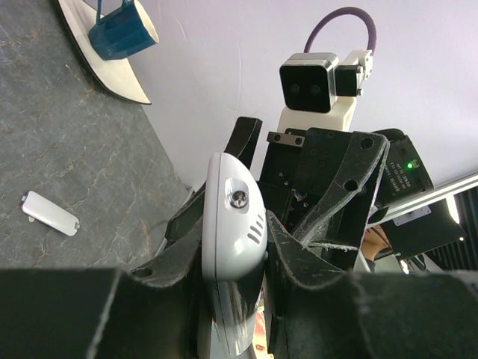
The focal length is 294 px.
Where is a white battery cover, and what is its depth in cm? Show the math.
Location: (51, 212)
Opposite edges: (22, 199), (78, 227)
Size in the image = sqrt((78 - 22)**2 + (227 - 199)**2) = 63 px
Physical size ~ 6.7 cm
Distance = focal length * physical size / size in the image = 294 * 6.7 / 63 = 31.3 cm
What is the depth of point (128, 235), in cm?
43.0
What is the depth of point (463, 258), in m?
3.707
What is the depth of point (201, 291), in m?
0.090
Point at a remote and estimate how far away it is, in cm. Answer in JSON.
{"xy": [230, 217], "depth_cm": 8.3}
